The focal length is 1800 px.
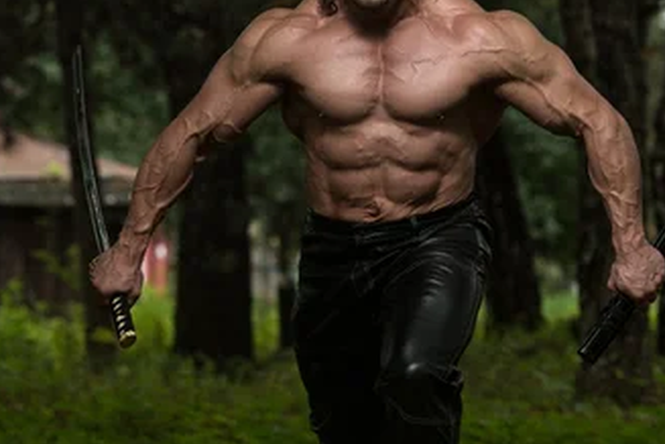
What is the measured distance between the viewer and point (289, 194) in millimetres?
33028

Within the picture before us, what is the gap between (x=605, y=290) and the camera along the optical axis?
12119mm

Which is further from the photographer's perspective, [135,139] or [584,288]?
[135,139]

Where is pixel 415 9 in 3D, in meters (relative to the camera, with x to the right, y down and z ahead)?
(0.29, -0.74, 6.23)

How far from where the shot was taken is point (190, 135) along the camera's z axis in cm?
637

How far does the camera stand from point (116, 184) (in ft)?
88.4

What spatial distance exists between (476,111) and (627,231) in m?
0.69

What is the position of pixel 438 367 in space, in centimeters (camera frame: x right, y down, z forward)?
(34, 46, 576)

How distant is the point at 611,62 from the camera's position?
11.7 m

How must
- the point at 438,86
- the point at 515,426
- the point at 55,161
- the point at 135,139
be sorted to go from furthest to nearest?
the point at 135,139, the point at 55,161, the point at 515,426, the point at 438,86

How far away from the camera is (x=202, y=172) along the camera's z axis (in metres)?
15.5

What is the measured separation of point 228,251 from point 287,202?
17995 mm

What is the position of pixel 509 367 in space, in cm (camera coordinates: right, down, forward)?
(146, 120, 1488)

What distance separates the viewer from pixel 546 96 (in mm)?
6076

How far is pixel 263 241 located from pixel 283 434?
35890 mm

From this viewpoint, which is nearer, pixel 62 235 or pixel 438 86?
pixel 438 86

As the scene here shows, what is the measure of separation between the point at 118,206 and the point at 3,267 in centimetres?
425

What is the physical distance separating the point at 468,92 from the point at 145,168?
118 cm

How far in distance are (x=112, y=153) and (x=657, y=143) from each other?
2132 cm

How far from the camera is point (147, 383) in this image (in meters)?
13.4

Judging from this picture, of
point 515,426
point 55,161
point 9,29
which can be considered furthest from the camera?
point 55,161

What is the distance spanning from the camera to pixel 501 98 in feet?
20.3
